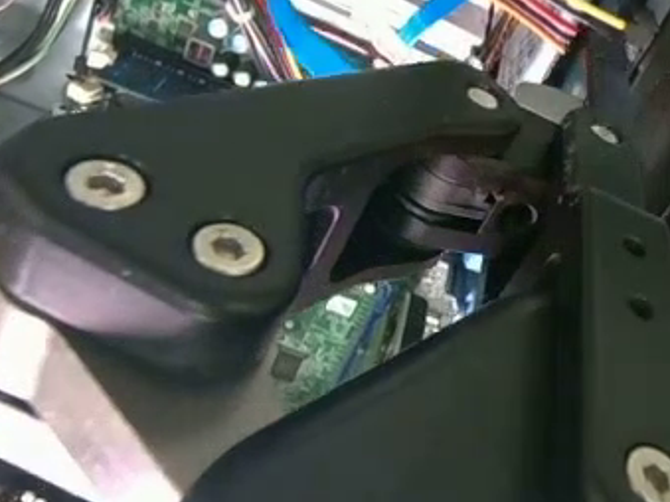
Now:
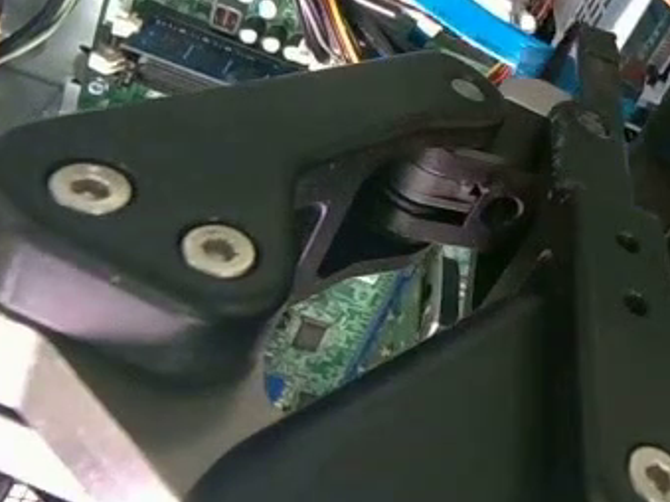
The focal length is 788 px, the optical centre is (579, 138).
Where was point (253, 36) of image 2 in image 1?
[225, 70]
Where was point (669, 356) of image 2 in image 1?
on the gripper
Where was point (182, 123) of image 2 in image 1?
on the gripper
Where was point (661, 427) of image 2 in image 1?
on the gripper
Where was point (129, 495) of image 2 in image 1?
on the gripper
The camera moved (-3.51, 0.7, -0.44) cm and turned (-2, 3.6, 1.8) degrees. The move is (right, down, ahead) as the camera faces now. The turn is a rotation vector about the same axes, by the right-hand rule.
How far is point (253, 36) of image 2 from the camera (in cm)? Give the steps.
Same point in image 1: (225, 70)
Lens distortion: small
With the camera's turn undone = (225, 70) rotated by (2, -3.6, -1.8) degrees = (160, 52)
Parallax in x = 160 − 253 = -93 px
Pixels from centre = 160 − 579 = -419 px
Depth = (focal length × move right − pixels from centre × move ahead) / parallax = (788 × (-3.51) − (-419) × (-0.44)) / (-93) = (-2765.88 − 184.36) / (-93) = -2950.24 / (-93) = 31.7 cm
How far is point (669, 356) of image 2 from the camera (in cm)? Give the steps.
Same point in image 1: it moves with the camera, so can't triangulate
Depth by eye ≈ 7.6 cm
